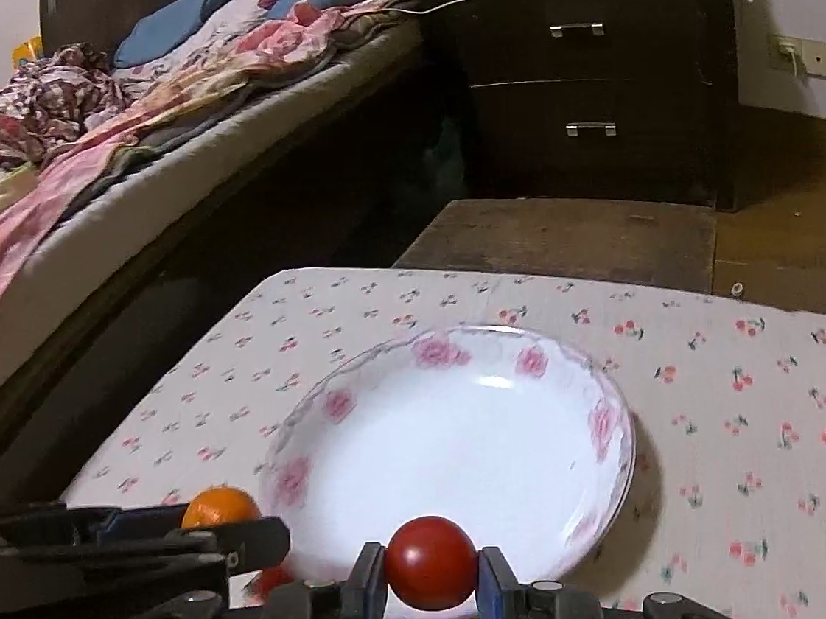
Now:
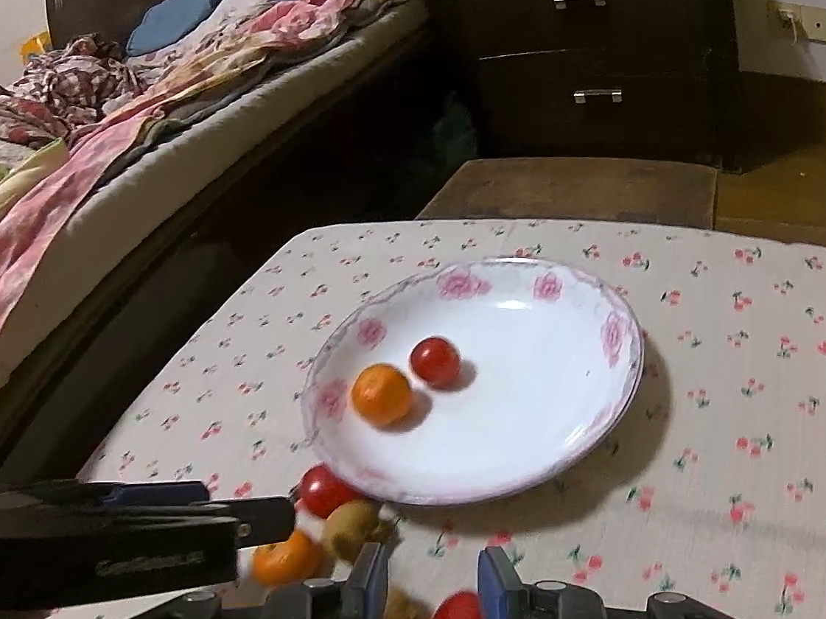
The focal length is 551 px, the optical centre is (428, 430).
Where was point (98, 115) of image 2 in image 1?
[80, 129]
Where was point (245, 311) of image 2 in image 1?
[210, 362]
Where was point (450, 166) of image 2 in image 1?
[438, 198]
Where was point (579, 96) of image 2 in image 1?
[572, 129]
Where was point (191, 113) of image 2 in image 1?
[165, 140]
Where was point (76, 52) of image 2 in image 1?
[62, 62]
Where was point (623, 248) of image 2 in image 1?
[616, 314]
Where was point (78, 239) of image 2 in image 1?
[37, 279]
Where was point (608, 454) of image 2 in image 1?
[591, 562]
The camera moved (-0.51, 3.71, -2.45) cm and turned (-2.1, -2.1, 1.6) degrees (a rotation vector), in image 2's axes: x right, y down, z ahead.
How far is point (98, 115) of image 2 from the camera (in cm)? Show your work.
In image 1: (80, 129)
Lens distortion: too large to triangulate
Depth by eye ≈ 89.2 cm
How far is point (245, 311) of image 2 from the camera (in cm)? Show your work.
In image 1: (210, 362)
Lens distortion: too large to triangulate
Depth by eye ≈ 45.5 cm
